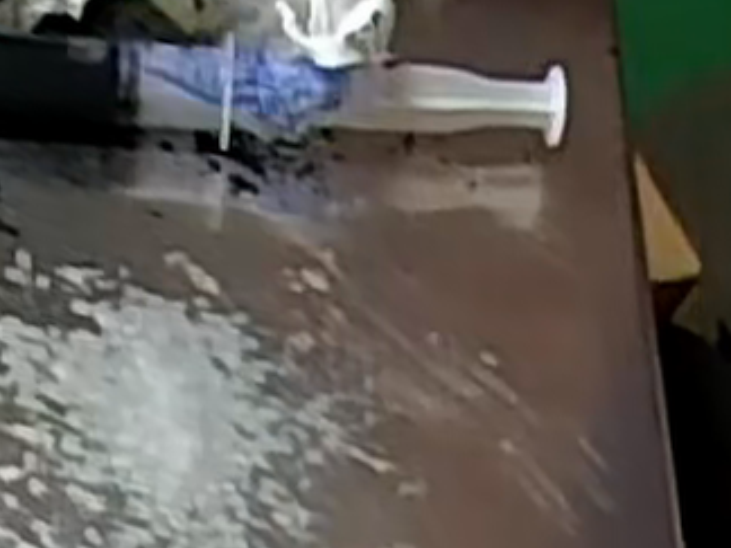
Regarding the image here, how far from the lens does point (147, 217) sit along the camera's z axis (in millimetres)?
340

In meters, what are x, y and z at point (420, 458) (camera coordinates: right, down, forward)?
(0.010, 0.032, 0.306)

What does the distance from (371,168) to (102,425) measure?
0.306 ft

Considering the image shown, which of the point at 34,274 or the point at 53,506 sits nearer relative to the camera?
the point at 53,506

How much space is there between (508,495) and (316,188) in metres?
0.086

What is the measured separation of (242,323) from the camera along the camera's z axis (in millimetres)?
324

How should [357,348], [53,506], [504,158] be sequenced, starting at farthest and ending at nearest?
[504,158] → [357,348] → [53,506]

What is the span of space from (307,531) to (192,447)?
25 mm

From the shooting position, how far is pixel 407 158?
0.367 metres

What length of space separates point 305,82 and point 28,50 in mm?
56

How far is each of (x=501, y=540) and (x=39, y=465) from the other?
7.9cm

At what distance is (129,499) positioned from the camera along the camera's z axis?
290 millimetres

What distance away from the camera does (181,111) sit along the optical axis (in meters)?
0.354

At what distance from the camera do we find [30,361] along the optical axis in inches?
12.17

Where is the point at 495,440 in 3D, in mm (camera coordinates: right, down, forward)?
(23, 30, 313)

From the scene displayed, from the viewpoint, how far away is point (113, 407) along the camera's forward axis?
0.993 feet

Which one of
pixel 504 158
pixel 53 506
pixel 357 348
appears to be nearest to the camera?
pixel 53 506

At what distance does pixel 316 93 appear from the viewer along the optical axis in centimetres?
35.3

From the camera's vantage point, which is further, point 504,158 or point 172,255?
point 504,158

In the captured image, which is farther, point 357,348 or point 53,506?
point 357,348

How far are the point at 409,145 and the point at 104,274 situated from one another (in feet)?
0.245

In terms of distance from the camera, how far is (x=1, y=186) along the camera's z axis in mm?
345

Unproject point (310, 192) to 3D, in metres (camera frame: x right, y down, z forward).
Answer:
(-0.011, -0.017, 0.359)
